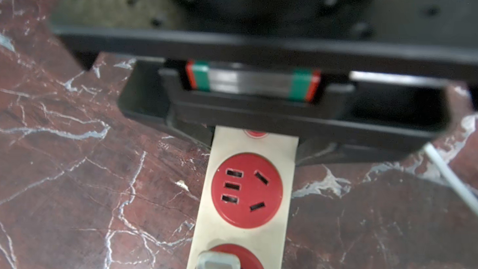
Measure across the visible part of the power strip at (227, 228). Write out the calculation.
True size ≈ 4.6 cm
Edges: (196, 224), (285, 236)
Apparent size = √((285 - 196)² + (236 - 224)²) = 90 px
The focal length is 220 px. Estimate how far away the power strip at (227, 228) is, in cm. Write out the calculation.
Depth = focal length · true size / apparent size = 220 · 4.6 / 90 = 11.2 cm
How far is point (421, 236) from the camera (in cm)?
14.0
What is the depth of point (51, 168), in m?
0.151
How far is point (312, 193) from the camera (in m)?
0.146
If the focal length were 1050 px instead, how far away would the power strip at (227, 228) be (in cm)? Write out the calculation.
Depth = focal length · true size / apparent size = 1050 · 4.6 / 90 = 53.7 cm
